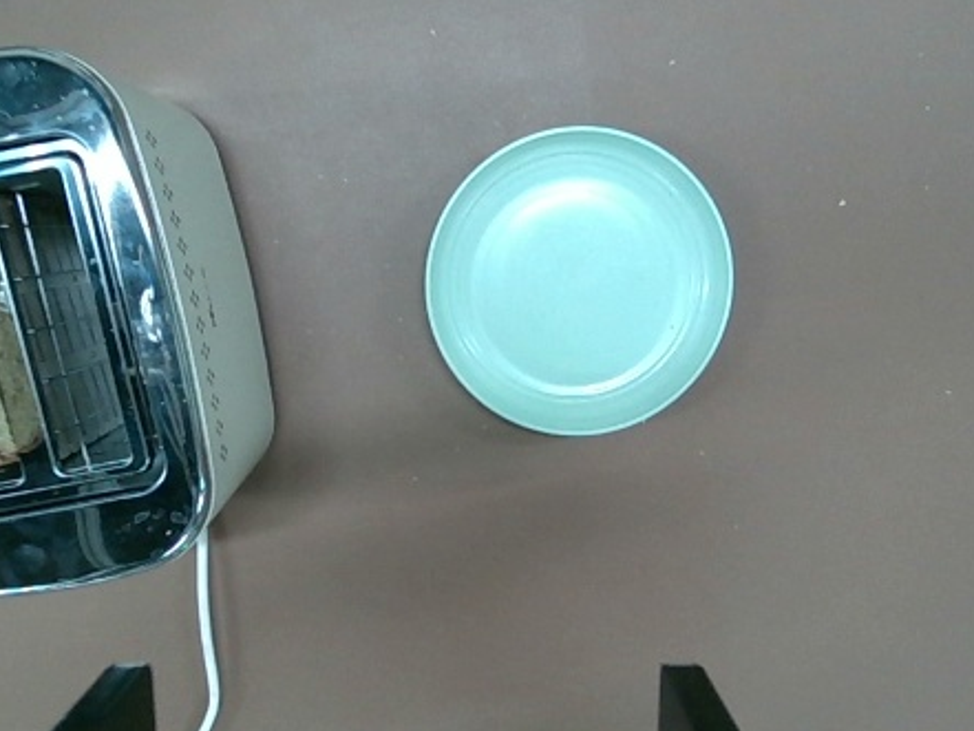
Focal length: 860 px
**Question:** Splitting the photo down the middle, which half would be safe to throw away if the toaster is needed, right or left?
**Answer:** Right

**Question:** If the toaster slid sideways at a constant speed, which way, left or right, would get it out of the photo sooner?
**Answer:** Left

